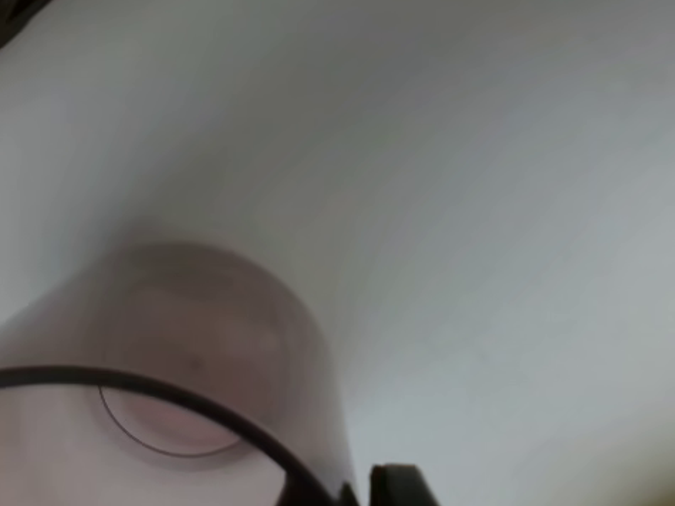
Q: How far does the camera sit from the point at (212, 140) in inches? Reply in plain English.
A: It's roughly 7.4 inches from the lens.
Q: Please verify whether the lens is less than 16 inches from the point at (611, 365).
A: yes
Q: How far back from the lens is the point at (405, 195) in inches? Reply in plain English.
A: Maybe 7.4 inches.
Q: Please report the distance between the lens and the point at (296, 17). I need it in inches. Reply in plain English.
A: Approximately 7.2 inches.
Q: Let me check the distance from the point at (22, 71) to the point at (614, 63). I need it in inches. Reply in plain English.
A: Roughly 4.9 inches.
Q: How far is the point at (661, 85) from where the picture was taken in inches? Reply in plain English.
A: It's 7.2 inches away.
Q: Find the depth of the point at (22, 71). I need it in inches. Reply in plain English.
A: Depth: 7.3 inches.
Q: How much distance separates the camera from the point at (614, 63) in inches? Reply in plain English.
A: Approximately 7.2 inches.
